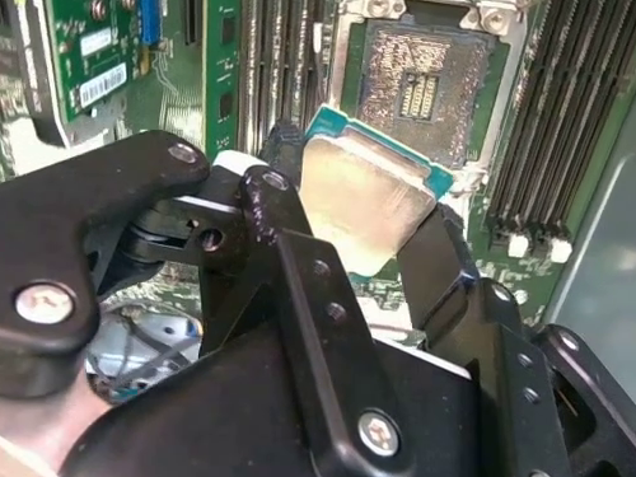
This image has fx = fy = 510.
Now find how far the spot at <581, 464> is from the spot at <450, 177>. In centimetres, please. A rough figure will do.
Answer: 8 centimetres.
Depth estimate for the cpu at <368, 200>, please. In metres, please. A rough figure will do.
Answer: 0.14 metres.
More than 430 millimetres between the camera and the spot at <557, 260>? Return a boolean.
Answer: False
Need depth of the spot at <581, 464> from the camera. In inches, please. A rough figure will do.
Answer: 4 inches.
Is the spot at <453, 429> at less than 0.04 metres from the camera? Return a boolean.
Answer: False
